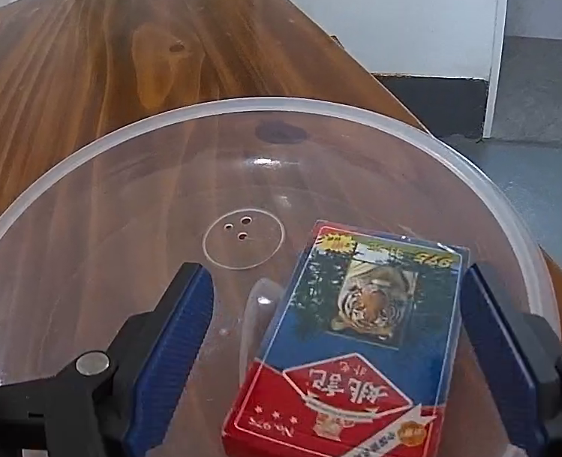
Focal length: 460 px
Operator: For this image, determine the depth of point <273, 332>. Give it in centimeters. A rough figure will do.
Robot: That's 15cm.
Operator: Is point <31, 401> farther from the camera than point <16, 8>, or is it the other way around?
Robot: Probably point <16, 8>.
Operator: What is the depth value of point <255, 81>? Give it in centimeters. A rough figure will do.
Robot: I'd estimate 31cm.
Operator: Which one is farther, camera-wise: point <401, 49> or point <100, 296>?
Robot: Point <401, 49> is more distant.
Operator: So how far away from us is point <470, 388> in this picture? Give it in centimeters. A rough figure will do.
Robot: 13cm.
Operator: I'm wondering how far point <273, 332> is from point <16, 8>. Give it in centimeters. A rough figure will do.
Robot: 78cm
